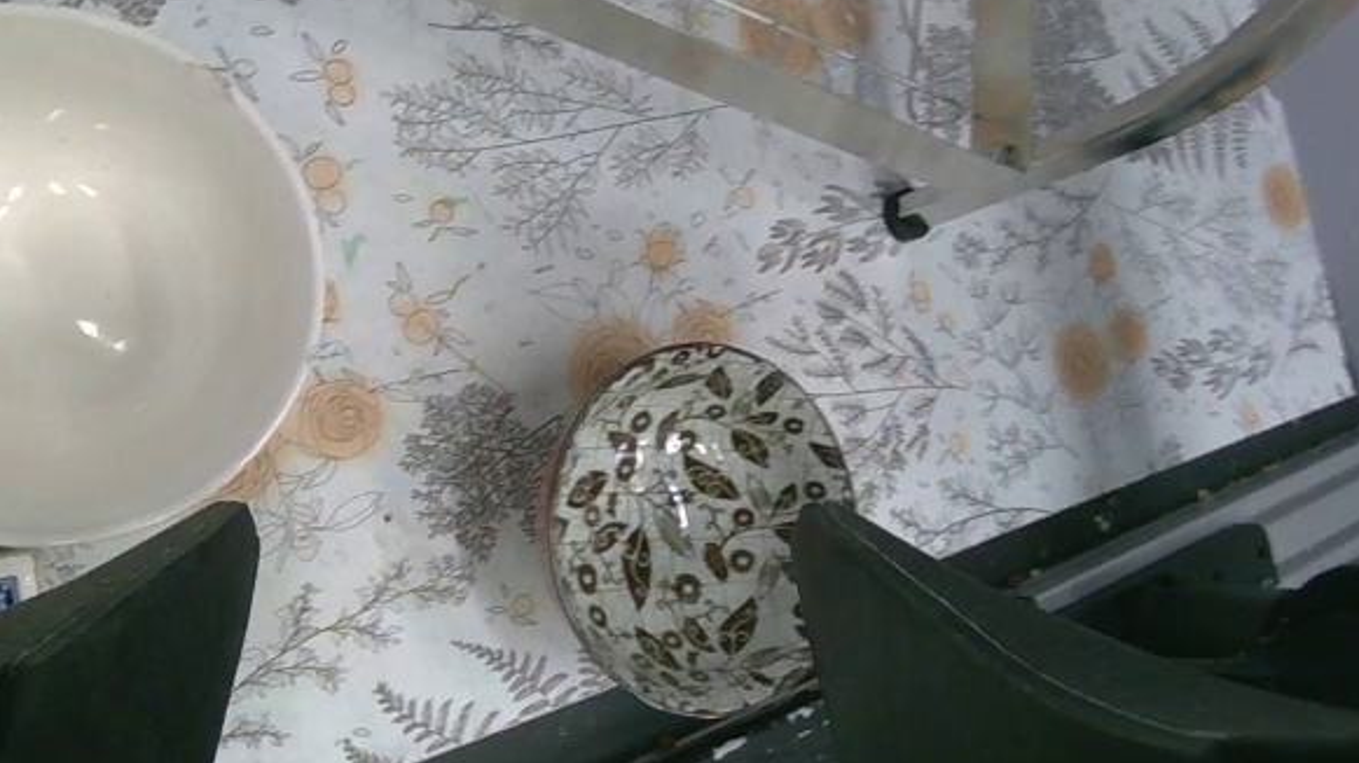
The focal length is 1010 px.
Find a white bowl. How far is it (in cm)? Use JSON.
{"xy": [19, 244], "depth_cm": 26.1}
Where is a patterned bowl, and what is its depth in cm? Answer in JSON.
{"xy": [695, 457], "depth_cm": 36.7}
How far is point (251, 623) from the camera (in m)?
0.309
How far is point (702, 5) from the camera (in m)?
0.414
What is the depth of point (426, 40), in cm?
35.9
